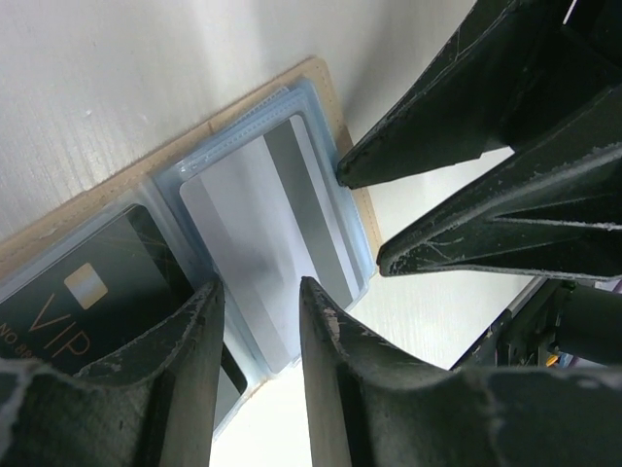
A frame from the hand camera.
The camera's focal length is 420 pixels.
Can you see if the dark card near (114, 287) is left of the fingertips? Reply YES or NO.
YES
